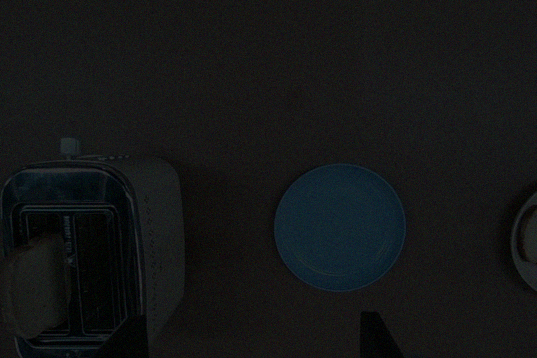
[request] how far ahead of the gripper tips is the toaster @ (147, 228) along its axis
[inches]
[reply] 9.7 in
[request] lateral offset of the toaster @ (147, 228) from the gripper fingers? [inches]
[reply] 5.5 in to the left
